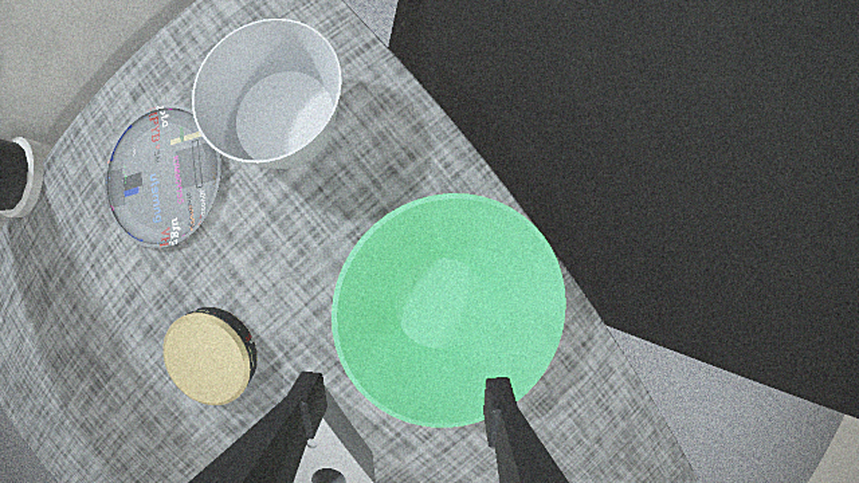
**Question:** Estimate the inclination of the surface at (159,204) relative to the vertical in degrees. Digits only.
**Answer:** 90

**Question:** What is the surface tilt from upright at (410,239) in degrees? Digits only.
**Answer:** 41

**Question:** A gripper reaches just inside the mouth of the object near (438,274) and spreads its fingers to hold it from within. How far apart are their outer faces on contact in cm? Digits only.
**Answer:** 18.0

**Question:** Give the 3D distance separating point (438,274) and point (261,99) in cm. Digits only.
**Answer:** 22.5

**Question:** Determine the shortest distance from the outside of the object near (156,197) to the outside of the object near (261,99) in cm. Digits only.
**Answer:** 1.6

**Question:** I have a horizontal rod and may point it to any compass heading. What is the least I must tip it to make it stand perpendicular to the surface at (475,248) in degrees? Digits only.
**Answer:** 41

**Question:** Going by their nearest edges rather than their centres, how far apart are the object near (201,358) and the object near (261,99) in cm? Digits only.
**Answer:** 12.9

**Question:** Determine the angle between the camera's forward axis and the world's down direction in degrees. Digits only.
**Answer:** 11

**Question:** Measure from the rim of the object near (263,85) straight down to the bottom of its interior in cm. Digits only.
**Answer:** 8.1

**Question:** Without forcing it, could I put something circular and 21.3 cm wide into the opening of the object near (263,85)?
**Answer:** no

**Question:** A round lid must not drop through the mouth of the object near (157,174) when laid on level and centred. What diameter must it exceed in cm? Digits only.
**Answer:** 12.6

